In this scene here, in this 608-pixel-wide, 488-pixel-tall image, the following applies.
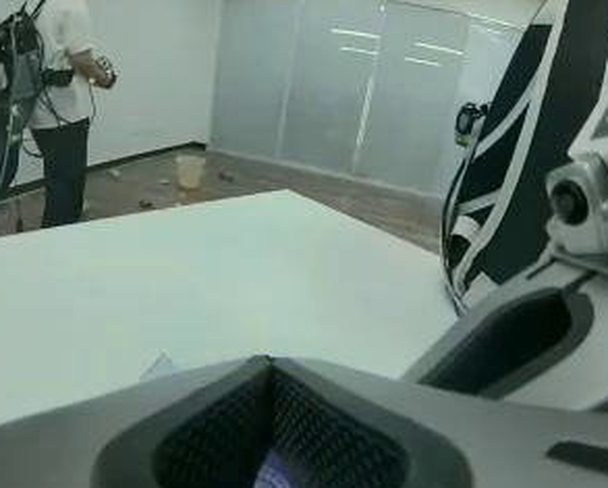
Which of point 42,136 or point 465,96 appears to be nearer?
point 42,136

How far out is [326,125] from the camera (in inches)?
153.62

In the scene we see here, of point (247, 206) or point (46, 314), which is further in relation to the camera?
point (247, 206)

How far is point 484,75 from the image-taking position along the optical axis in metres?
3.25

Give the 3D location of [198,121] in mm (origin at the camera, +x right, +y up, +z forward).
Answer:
(-1518, 1768, 4106)

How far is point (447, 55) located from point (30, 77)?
161.03 inches

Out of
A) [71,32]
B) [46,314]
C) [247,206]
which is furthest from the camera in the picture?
[71,32]

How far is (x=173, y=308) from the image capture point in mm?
266

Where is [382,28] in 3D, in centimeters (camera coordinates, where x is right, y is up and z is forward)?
(103.8, 263.3, 329.9)

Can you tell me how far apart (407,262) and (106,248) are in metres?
0.39

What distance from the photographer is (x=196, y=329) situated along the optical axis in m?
0.25

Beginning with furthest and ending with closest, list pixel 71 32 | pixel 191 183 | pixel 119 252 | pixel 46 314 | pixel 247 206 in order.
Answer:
pixel 191 183 → pixel 71 32 → pixel 247 206 → pixel 119 252 → pixel 46 314

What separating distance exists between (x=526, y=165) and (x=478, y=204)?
0.08 meters

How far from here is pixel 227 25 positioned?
361.4 cm

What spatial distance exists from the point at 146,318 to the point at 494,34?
4.54 m

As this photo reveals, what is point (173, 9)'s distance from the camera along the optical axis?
2.85m

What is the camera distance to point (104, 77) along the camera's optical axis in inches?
44.32

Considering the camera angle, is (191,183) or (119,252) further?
(191,183)

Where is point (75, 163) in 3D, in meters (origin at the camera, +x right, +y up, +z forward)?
(-1.075, 0.366, 1.209)

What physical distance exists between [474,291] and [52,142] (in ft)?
5.29

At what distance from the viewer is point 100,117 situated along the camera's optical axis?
8.133ft

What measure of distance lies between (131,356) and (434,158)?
4.15 meters

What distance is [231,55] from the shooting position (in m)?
3.77
